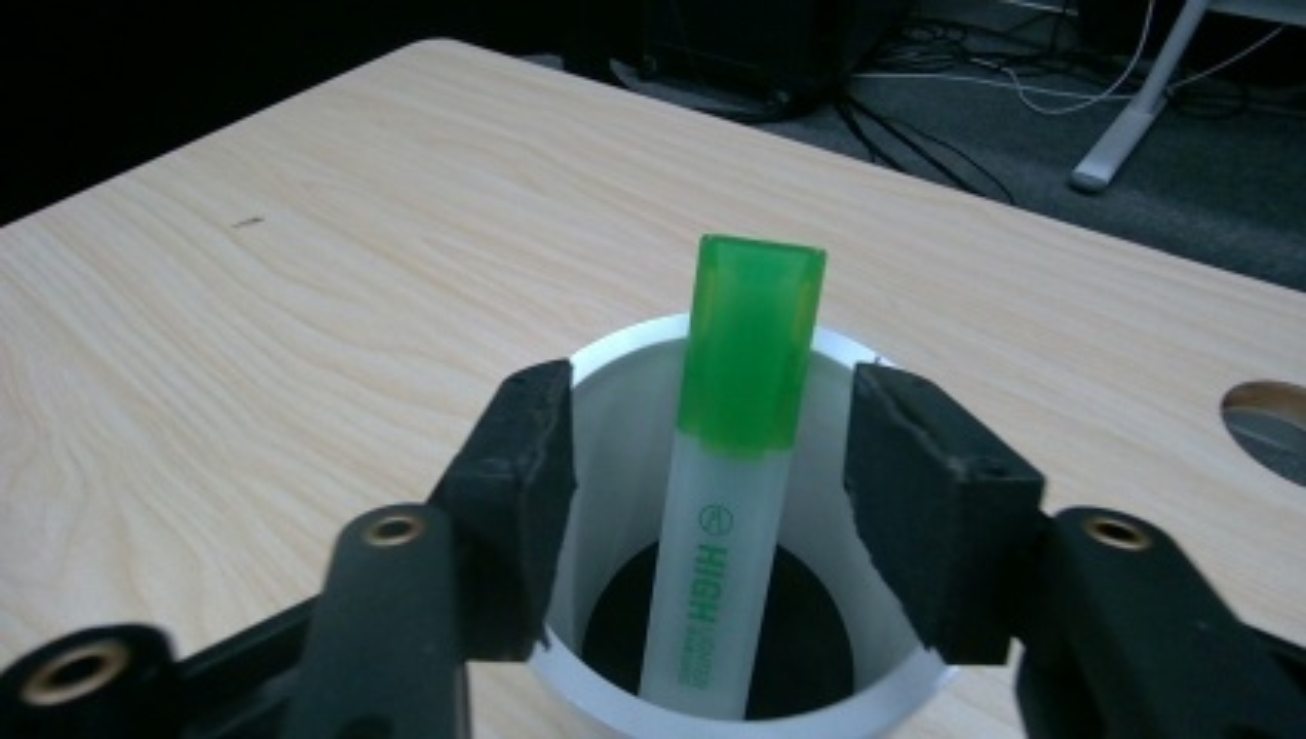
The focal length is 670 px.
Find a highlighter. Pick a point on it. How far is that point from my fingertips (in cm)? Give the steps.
Where the fingertips would meet: at (704, 408), depth ~ 11.2 cm
Highlighter: at (740, 417), depth ~ 9.6 cm
Ahead = object depth - fingertip depth = 9.6 - 11.2 = -1.6 cm
Right of the fingertips ~ 0.4 cm
Down from the fingertips ~ 0.0 cm
Distance = sqrt(ahead**2 + right**2 + down**2) = sqrt((-1.6)**2 + 0.4**2 + 0.0**2) = 1.6 cm
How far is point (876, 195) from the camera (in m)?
0.340
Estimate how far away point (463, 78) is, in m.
0.454
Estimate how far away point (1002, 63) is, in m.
1.837
